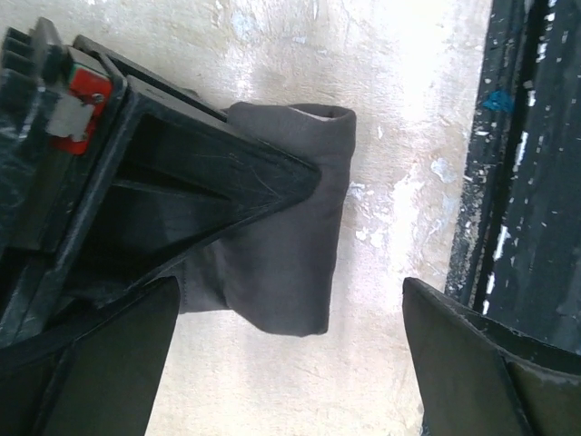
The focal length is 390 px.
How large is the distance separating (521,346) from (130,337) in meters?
0.097

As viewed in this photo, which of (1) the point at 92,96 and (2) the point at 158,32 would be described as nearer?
(1) the point at 92,96

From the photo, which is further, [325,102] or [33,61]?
[325,102]

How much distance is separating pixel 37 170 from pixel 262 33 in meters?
0.108

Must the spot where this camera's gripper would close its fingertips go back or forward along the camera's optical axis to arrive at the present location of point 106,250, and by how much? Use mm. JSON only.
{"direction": "back", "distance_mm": 22}

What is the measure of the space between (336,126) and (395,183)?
0.048 m

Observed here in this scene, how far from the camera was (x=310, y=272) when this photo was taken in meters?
0.167

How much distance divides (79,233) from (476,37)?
6.67 inches

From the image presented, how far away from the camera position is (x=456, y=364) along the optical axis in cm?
9.2

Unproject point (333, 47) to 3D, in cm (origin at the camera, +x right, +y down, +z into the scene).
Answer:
(1.9, -7.3, 16.7)

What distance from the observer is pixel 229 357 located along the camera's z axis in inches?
8.44

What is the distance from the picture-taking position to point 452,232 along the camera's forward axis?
0.193 meters

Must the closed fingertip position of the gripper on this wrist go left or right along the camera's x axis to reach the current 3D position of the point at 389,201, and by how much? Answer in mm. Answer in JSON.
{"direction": "right", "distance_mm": 49}

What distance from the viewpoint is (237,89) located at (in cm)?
17.2

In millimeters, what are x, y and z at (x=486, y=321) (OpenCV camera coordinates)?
(48, 25, 94)

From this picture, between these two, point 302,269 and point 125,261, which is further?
point 302,269

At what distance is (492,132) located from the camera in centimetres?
18.0

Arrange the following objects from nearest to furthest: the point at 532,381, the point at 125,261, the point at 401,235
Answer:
the point at 532,381, the point at 125,261, the point at 401,235

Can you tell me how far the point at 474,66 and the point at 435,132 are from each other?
32 mm

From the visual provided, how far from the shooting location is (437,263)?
198mm

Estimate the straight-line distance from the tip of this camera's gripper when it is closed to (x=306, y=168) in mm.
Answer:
45

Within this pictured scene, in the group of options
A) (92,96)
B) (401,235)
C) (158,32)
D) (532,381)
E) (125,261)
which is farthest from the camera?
(401,235)

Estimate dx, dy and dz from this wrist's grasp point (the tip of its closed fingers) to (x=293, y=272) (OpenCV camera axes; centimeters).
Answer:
(0.2, -0.2, 1.7)

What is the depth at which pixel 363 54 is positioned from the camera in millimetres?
167

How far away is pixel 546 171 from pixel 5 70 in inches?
8.05

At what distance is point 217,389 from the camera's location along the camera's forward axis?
0.221m

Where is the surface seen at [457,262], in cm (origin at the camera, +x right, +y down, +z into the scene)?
(8.7, 2.3, 19.8)
